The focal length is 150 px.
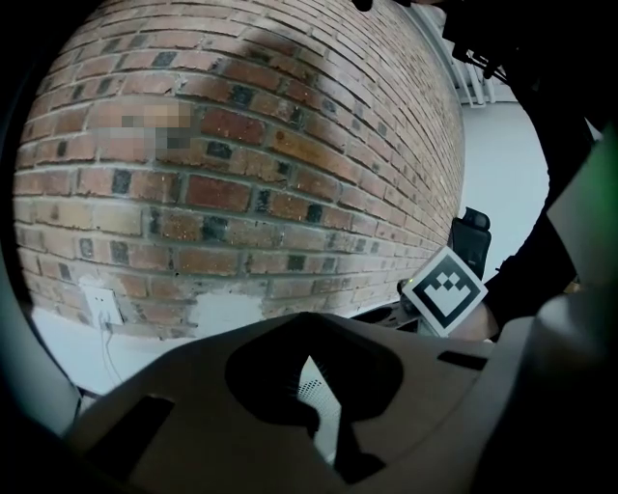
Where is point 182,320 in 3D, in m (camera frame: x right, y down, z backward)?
(-0.257, 0.160, -0.229)

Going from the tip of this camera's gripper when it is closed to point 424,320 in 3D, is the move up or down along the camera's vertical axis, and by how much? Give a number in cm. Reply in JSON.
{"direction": "down", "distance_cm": 2.1}

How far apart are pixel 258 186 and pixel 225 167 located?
64 mm

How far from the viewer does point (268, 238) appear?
0.910 feet

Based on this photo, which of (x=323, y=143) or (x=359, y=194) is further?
(x=359, y=194)

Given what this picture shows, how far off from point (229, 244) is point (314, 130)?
0.28 m

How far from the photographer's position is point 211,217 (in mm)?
217

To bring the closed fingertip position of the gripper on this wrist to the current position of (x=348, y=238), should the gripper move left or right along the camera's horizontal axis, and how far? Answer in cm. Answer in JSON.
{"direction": "right", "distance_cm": 10.3}

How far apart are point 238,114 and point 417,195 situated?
0.68 meters

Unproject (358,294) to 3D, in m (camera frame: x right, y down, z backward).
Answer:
(0.186, 0.182, -0.490)

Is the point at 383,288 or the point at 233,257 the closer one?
the point at 233,257

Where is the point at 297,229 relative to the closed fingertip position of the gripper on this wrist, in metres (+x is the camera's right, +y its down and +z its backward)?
(-0.026, -0.085, -0.191)

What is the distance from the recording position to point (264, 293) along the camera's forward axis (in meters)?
0.31

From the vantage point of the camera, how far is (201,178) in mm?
191

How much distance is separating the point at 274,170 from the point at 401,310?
29.2 centimetres

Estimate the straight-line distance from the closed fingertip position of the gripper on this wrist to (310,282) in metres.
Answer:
0.25

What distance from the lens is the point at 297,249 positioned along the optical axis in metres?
0.32

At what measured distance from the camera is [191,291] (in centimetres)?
22.8

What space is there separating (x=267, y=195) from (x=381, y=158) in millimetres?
350

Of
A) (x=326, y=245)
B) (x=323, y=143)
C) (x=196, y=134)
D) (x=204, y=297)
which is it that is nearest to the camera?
(x=196, y=134)

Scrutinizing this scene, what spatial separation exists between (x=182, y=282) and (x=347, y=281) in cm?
41.5

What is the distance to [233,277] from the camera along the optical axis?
262 millimetres

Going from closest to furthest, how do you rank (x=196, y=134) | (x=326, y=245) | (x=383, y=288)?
(x=196, y=134), (x=326, y=245), (x=383, y=288)

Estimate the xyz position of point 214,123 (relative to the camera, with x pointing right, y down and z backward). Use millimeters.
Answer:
(-148, -194, -172)

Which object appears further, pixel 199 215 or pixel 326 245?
pixel 326 245

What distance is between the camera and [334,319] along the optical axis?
0.286 ft

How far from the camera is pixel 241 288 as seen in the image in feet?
0.91
